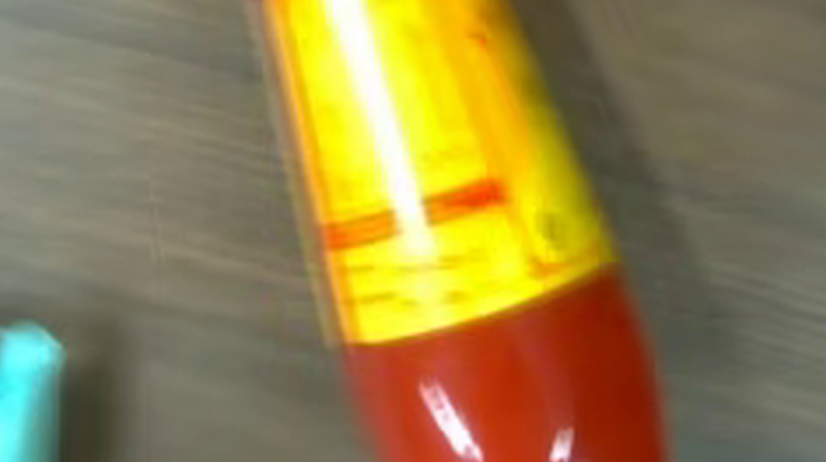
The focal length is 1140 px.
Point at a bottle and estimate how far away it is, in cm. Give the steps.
Pixel: (481, 323)
Edges: (294, 155), (536, 71)
Size in the image = √((536 - 294)² + (155 - 71)²) = 256 px
Real size ≈ 5.3 cm
Distance from the camera = focal length · real size / size in the image = 1140 · 5.3 / 256 = 23.6 cm
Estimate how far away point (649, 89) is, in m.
0.27
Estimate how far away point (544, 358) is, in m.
0.22
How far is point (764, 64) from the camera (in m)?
0.27
